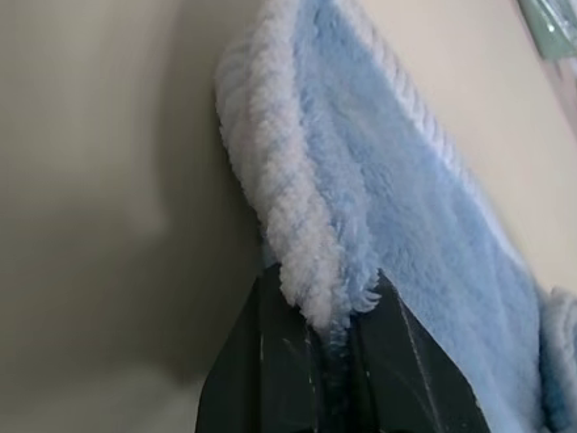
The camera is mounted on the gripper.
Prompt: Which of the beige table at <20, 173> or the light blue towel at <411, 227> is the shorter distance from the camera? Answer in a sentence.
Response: Looking at the beige table at <20, 173> and the light blue towel at <411, 227>, the camera sits closer to the beige table.

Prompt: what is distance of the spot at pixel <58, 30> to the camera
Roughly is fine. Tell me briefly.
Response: The spot at pixel <58, 30> sits 0.09 metres from the camera.

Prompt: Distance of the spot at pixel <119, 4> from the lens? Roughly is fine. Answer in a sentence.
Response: The spot at pixel <119, 4> lies at roughly 0.10 metres from the camera.

